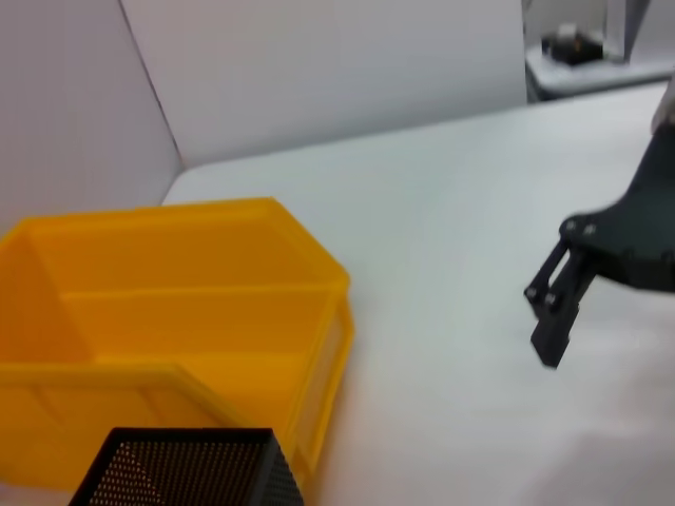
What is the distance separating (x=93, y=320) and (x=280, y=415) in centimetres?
16.0

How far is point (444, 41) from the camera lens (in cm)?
67.5

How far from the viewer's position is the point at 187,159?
0.763 m

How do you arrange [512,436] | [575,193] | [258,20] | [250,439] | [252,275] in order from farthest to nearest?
[258,20] > [575,193] > [252,275] > [512,436] > [250,439]

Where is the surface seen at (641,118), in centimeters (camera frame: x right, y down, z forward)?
(29.7, -13.1, 61.9)

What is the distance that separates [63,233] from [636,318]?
0.371 meters

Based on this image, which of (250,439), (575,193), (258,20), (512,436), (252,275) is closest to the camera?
(250,439)

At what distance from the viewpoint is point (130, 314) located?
0.448 metres

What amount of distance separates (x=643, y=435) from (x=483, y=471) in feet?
0.275

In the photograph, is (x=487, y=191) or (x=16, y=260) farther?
(x=487, y=191)

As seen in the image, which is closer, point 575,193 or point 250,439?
point 250,439

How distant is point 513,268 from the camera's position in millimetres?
471

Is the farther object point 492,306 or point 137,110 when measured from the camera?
point 137,110

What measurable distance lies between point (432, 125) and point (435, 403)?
406 mm

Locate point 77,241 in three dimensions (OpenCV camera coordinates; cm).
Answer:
(-16.7, -0.9, 42.8)

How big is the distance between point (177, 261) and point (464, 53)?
1.375ft

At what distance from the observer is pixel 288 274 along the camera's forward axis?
399 millimetres

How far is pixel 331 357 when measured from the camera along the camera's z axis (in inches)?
14.77

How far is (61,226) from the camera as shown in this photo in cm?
42.8

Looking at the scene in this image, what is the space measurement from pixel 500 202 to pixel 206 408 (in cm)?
35.3

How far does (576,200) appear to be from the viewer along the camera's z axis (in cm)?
52.6

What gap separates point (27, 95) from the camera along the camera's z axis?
1.617 ft

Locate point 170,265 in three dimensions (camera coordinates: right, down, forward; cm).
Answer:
(-10.4, 0.6, 41.8)
